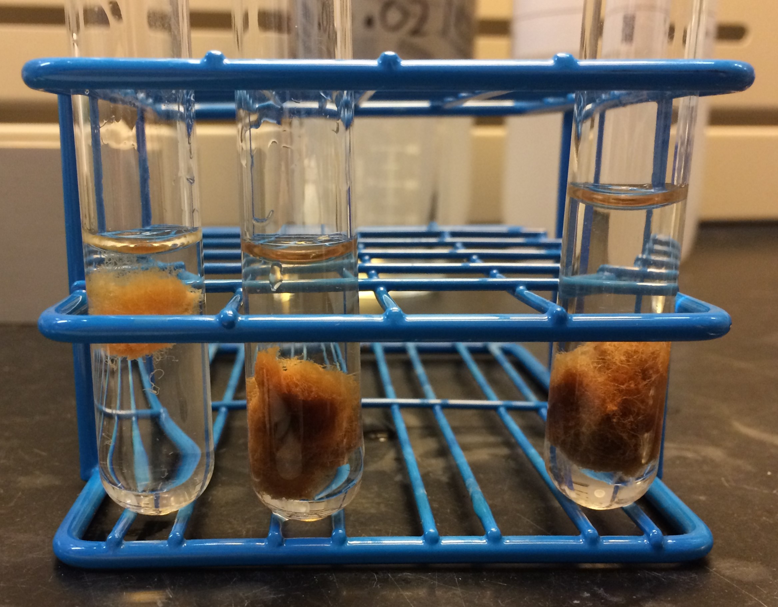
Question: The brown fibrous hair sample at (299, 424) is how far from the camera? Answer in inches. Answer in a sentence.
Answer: I'd estimate 5.5 inches.

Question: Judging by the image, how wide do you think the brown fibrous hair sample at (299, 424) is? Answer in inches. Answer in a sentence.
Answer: It's about 0.7 inches across.

